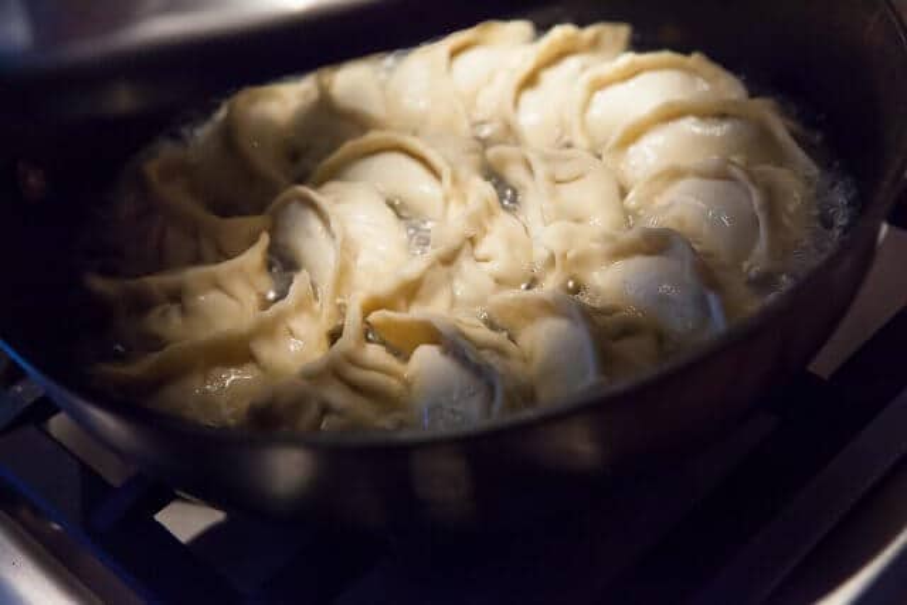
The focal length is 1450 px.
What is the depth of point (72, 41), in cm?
42.4
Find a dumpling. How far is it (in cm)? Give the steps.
Pixel: (226, 362)
Opposite edges: (115, 393), (322, 325)
Span in pixels = sqrt((322 - 115)^2 + (393 - 325)^2) = 218 px
Real span: about 7.5 cm
Distance = focal length * real span / span in pixels = 1450 * 7.5 / 218 = 49.9 cm
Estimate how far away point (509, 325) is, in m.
0.506
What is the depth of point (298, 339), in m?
0.512
